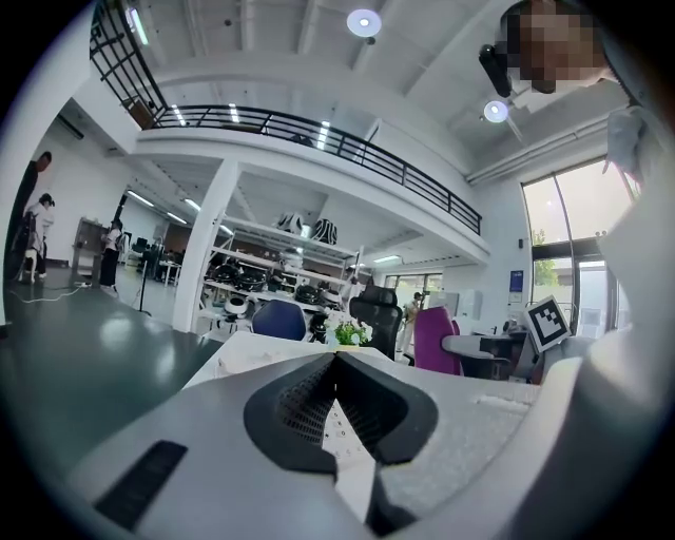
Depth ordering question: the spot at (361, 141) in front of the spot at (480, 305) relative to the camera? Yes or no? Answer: Yes
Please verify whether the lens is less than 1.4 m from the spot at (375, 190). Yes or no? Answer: No
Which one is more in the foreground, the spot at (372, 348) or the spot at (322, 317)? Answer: The spot at (372, 348)
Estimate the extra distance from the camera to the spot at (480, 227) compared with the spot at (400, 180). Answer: Approximately 0.56 m
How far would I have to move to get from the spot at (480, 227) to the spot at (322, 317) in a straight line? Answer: Approximately 4.30 m
